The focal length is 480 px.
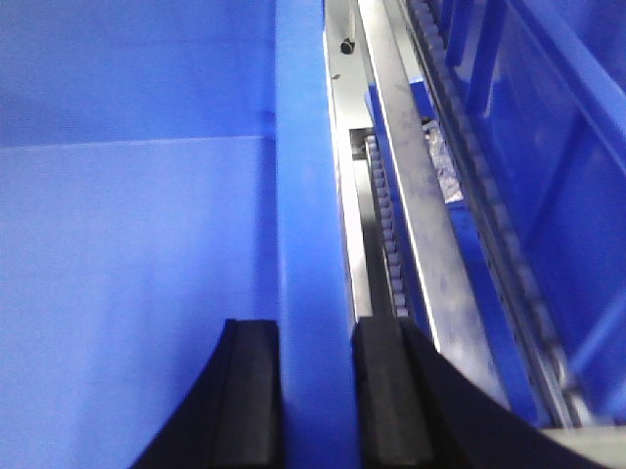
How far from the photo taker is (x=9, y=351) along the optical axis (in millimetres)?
245

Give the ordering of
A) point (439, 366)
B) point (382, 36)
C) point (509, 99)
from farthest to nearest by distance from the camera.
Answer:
point (382, 36)
point (509, 99)
point (439, 366)

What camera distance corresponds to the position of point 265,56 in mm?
275

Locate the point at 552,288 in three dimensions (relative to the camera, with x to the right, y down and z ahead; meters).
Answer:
(0.166, 0.048, 0.340)

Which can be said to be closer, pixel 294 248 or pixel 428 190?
pixel 294 248

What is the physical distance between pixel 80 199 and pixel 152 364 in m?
0.114

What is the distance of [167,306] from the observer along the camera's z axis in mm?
277

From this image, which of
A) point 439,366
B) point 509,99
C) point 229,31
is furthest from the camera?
point 509,99

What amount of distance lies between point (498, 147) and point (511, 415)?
15.49 inches

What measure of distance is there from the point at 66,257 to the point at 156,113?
102 millimetres

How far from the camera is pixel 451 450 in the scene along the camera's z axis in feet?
0.224

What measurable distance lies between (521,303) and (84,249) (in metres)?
0.301

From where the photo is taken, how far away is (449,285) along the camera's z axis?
344 millimetres

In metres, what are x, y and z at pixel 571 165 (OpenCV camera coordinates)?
(0.155, -0.033, 0.293)

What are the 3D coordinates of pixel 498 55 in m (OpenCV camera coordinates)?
(0.155, -0.139, 0.410)

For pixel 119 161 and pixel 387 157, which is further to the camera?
pixel 387 157

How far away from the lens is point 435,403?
7.7cm

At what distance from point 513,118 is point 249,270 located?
24.7cm

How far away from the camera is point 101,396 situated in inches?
9.77

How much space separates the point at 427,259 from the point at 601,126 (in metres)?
0.153

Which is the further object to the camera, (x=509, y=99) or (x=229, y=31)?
(x=509, y=99)

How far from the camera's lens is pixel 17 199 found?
0.967 ft

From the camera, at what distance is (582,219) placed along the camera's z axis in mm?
291
